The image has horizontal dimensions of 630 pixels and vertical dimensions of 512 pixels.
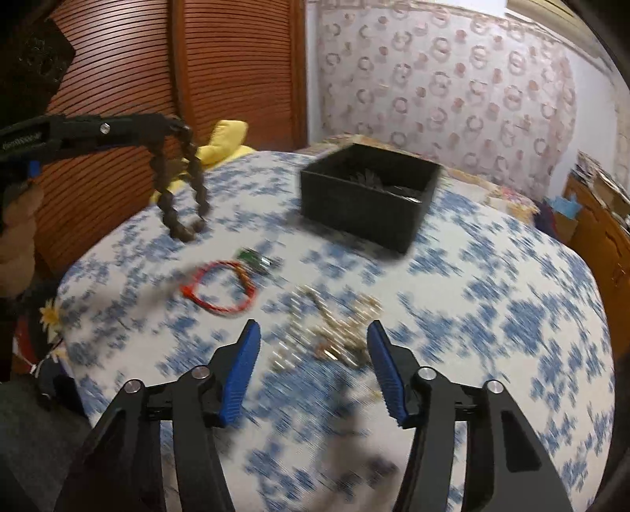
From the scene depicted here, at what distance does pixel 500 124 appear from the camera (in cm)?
122.3

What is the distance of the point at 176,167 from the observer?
545 millimetres

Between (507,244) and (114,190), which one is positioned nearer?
(507,244)

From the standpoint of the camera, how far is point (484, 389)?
6.0cm

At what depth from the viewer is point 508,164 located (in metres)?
1.360

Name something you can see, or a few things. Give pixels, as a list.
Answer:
- red cord bracelet (219, 290)

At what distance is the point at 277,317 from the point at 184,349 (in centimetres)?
7.6

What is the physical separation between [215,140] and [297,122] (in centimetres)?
84.6

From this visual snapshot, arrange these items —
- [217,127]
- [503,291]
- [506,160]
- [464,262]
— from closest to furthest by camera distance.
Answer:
[503,291] < [464,262] < [217,127] < [506,160]

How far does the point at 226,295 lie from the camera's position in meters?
0.191

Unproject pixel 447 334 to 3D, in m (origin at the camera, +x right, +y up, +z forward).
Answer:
(0.099, -0.051, 0.155)

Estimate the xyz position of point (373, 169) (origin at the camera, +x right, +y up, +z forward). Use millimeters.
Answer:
(81, 130, 303)

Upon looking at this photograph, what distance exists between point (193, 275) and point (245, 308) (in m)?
0.072

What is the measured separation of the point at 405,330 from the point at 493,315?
87mm

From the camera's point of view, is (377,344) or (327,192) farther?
(327,192)

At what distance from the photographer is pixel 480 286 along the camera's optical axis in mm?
185

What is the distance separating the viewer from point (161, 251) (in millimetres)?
238

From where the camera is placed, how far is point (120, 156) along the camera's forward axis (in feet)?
1.850
